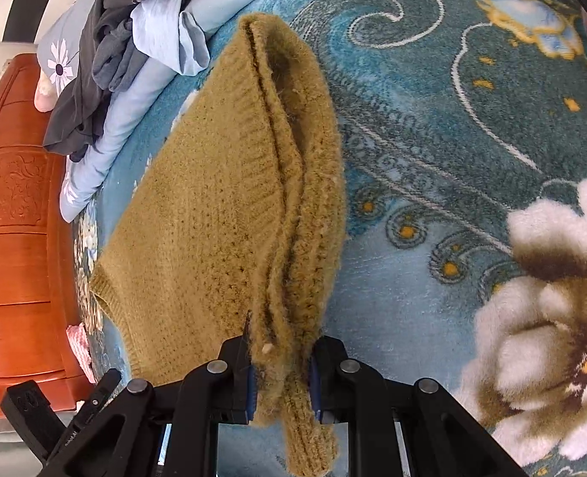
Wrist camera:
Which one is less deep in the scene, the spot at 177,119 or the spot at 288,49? spot at 288,49
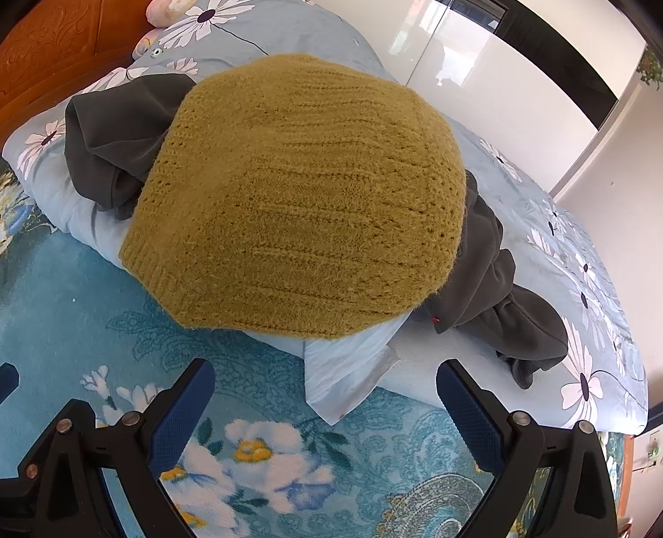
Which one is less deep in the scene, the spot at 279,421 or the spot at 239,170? spot at 239,170
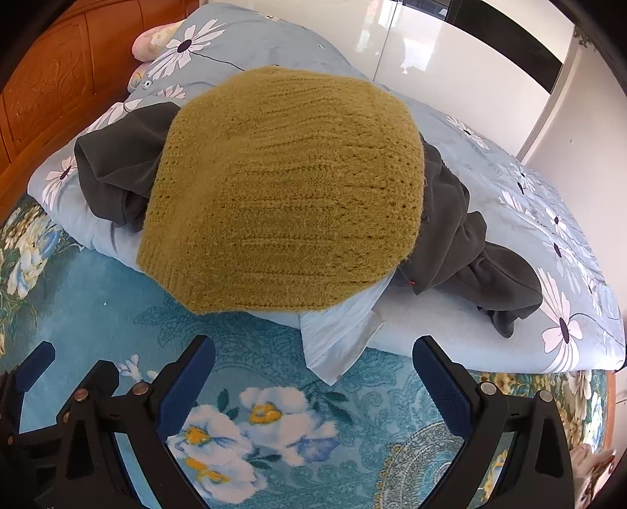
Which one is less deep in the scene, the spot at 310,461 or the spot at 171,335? spot at 310,461
